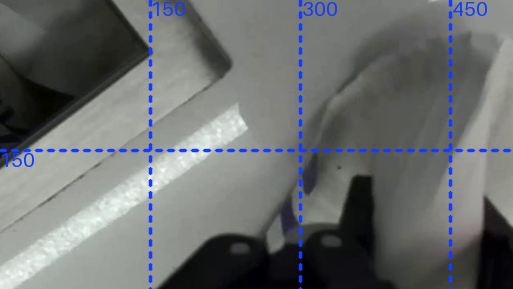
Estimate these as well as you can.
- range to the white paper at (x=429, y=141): 14.8 cm
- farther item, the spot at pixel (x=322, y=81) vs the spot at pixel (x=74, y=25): the spot at pixel (x=74, y=25)
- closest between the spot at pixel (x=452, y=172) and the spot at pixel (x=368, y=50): the spot at pixel (x=452, y=172)
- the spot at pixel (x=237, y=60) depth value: 17.6 cm
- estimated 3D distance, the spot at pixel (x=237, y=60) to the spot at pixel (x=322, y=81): 2.6 cm
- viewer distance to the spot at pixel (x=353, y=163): 17.3 cm
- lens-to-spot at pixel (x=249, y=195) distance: 19.2 cm
